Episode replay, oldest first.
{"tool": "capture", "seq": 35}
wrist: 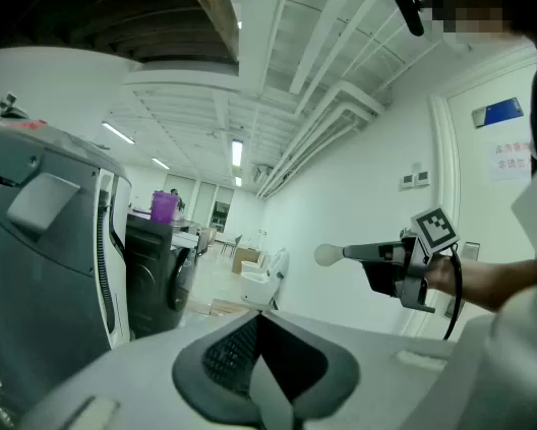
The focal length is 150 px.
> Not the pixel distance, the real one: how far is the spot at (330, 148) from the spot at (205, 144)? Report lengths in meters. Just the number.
2.97
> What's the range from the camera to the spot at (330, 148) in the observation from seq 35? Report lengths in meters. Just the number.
2.11
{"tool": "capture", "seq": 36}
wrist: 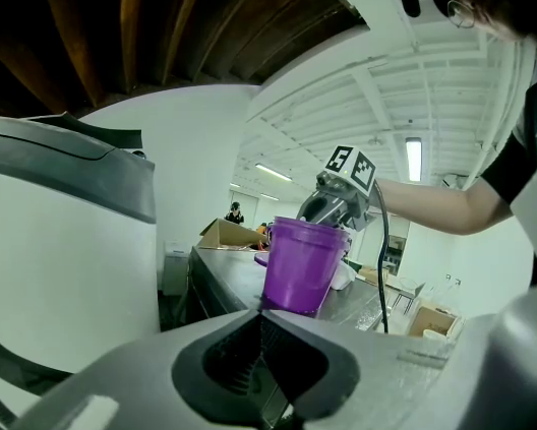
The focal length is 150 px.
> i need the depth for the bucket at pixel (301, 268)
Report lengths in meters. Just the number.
0.25
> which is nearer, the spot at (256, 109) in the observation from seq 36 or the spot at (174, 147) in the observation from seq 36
spot at (174, 147) in the observation from seq 36
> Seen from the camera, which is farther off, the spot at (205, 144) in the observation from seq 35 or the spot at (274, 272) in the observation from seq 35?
spot at (205, 144) in the observation from seq 35
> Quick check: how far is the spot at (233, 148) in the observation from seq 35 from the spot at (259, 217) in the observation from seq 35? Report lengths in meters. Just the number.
2.63
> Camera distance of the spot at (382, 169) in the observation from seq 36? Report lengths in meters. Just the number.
2.77
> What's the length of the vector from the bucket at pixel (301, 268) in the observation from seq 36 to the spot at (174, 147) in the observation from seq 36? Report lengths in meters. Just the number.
1.42
